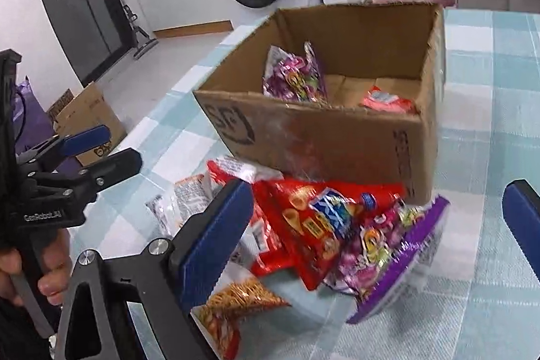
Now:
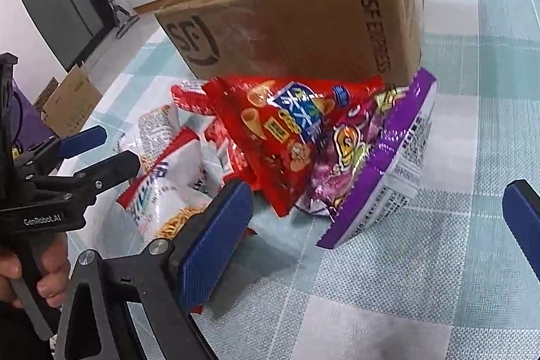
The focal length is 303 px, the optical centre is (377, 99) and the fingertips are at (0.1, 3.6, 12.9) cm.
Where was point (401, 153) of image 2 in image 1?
[416, 259]
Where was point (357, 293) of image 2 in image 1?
[370, 354]
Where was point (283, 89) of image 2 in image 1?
[320, 195]
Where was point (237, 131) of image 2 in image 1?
[277, 223]
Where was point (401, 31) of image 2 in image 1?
[424, 155]
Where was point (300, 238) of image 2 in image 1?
[324, 308]
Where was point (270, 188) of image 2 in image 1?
[302, 267]
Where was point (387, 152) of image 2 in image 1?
[405, 258]
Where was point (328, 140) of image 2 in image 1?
[355, 235]
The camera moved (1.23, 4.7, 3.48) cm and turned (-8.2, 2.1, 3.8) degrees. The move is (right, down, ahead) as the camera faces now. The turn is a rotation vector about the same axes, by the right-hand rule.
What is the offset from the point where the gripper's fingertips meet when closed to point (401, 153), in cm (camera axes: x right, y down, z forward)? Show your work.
Match in image 1: (416, 259)
Lens distortion: too large to triangulate
Depth: about 14.9 cm
Right of the camera = (x - centre x) * depth / focal length = (401 - 377) * 14.9 / 303 = 1.2 cm
Down from the camera = (y - centre y) * depth / focal length = (153 - 99) * 14.9 / 303 = 2.7 cm
From the fingertips = (right, down, depth) - fingertips = (1.2, 2.7, 14.9) - (0.1, 3.6, 12.9) = (1.1, -0.9, 2.0) cm
Between the fingers? no
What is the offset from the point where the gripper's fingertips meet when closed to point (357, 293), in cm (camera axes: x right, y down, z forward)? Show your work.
Match in image 1: (370, 354)
Lens distortion: too large to triangulate
Depth: about 15.2 cm
Right of the camera: about -1.2 cm
Down from the camera: about 11.4 cm
From the fingertips = (right, down, depth) - fingertips = (-1.2, 11.4, 15.2) - (0.1, 3.6, 12.9) = (-1.3, 7.8, 2.3) cm
Between the fingers? no
